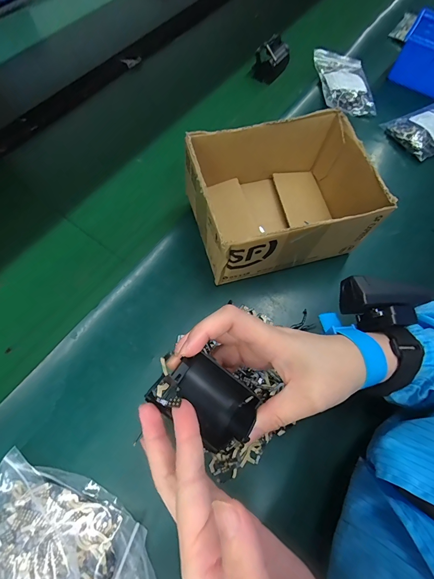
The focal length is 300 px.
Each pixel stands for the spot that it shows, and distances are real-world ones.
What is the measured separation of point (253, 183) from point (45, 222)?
36.9 centimetres

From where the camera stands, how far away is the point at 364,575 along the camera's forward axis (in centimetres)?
20.2

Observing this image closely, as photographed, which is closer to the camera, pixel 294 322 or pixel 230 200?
pixel 294 322

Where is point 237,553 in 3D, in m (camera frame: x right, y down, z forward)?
(0.009, 0.117, 0.133)

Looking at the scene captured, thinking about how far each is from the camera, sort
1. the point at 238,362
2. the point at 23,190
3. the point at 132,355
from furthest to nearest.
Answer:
the point at 23,190 → the point at 132,355 → the point at 238,362

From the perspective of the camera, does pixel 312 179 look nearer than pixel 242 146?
No

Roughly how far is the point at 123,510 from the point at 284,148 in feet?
1.50

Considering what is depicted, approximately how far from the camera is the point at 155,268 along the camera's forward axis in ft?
1.25

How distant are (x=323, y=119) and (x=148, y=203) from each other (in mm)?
261

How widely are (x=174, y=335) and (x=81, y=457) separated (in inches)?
5.91

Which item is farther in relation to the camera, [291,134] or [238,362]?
[291,134]

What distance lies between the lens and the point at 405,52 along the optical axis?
0.56 meters

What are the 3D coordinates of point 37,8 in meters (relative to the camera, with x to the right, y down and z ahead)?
(-0.424, -0.665, 0.710)

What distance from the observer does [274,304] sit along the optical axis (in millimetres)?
374

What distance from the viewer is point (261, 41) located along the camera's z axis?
0.53 meters

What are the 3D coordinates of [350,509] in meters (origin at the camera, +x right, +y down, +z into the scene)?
(0.110, 0.180, 0.246)

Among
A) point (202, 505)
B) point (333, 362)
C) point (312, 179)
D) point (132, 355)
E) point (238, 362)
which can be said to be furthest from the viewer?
point (312, 179)

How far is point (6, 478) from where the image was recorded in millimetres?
269

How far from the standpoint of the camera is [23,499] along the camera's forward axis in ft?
0.89

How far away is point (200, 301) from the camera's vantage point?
14.39 inches

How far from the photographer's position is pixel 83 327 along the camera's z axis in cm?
34.4

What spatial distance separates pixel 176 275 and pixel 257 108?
41.2cm

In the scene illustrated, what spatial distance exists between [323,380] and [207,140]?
0.934ft
